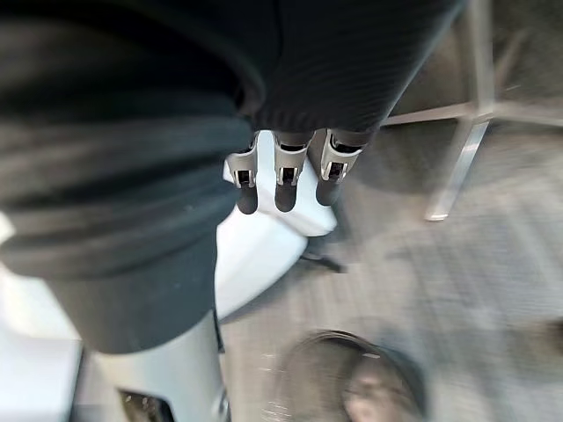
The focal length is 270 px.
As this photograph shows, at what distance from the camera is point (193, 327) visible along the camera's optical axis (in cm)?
6.8

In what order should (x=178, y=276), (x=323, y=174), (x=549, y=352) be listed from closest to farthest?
(x=178, y=276), (x=323, y=174), (x=549, y=352)

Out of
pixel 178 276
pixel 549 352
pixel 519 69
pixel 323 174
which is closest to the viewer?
pixel 178 276

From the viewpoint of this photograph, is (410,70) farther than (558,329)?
No

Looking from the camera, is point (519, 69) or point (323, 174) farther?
point (519, 69)

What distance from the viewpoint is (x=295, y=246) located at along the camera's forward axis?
545 millimetres

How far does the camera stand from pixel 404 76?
0.06 metres

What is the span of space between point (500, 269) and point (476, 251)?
0.154 feet

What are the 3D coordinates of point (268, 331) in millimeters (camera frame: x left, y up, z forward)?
(15, -310, 756)

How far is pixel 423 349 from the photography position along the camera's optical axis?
0.50 metres

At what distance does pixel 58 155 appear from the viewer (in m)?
0.04

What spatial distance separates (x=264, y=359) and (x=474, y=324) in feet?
1.67

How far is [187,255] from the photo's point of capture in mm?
62

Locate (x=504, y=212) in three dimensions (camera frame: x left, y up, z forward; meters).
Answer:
(-0.424, 0.019, 0.483)

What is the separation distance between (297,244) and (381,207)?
0.820 feet

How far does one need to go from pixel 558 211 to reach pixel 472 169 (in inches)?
6.11

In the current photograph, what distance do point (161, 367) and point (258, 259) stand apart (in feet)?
1.39

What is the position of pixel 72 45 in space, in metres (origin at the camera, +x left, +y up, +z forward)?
(0.027, 0.024, 0.036)

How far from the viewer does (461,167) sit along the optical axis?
519mm

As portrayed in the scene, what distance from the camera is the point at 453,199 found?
0.54 meters

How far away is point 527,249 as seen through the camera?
0.45 metres

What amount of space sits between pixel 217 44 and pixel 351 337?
1.634 ft

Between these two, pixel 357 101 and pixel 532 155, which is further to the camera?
pixel 532 155
